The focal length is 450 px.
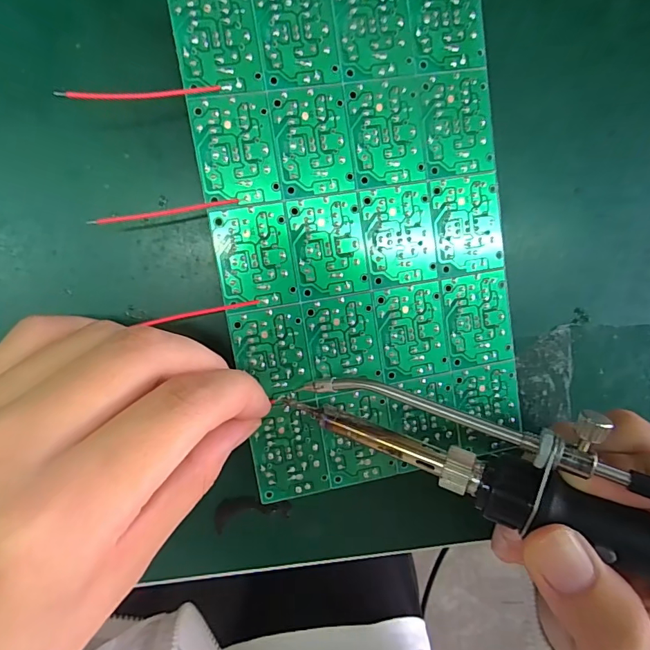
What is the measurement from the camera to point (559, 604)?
0.373ft

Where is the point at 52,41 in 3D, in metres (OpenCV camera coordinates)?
(-0.089, -0.093, 0.151)

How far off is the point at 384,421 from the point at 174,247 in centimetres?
9.9

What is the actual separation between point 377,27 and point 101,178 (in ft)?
0.348

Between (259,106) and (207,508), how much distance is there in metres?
0.146

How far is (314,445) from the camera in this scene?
0.165m

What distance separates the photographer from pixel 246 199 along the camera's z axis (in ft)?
0.498

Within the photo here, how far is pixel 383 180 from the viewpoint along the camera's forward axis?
0.157m

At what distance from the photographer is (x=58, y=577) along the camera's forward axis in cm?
9.0

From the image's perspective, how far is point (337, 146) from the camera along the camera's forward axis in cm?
15.4

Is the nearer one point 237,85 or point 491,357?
point 237,85

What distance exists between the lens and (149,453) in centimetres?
10.4

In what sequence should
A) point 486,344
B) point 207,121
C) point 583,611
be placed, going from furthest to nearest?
point 486,344, point 207,121, point 583,611

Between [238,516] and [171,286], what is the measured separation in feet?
0.303

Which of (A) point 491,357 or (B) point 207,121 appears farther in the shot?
(A) point 491,357

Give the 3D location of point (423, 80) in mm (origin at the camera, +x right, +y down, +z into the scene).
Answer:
(34, -83, 155)

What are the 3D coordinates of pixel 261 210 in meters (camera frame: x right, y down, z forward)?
(-0.021, -0.038, 0.153)

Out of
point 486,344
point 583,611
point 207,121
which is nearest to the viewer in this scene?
point 583,611

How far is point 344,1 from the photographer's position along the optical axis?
0.489 feet

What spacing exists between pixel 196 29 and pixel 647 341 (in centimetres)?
21.3

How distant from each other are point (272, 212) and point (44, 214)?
79mm

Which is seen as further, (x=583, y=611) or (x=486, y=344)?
(x=486, y=344)

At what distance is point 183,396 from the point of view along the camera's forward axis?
11.3 cm
